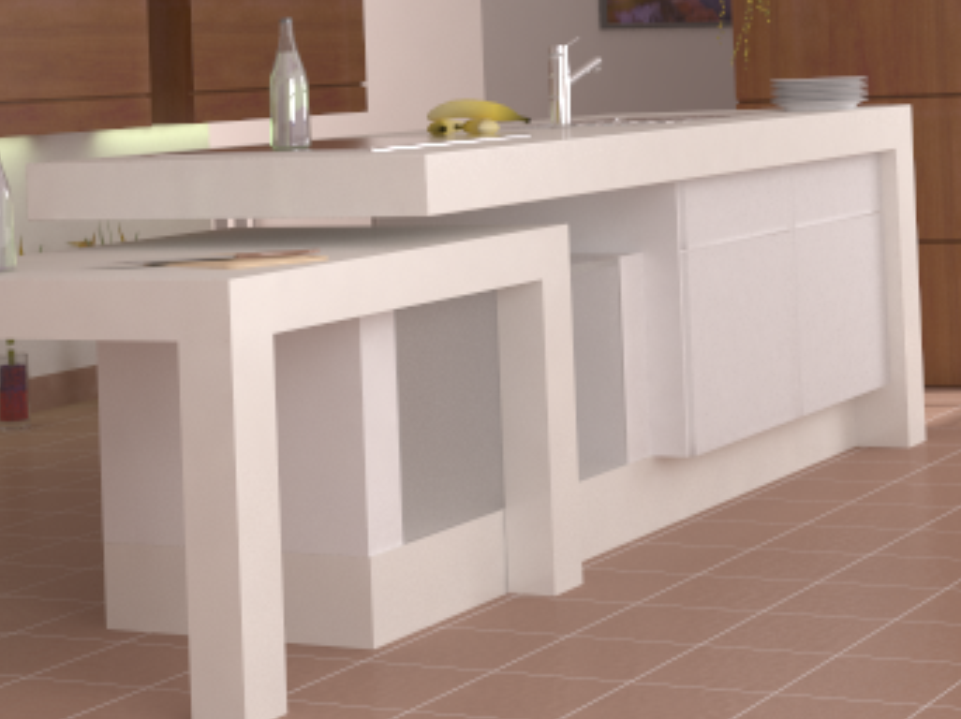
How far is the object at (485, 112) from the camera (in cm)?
492.8
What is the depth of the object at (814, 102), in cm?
584.4
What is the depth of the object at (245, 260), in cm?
389.7
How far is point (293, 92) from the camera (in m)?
4.359
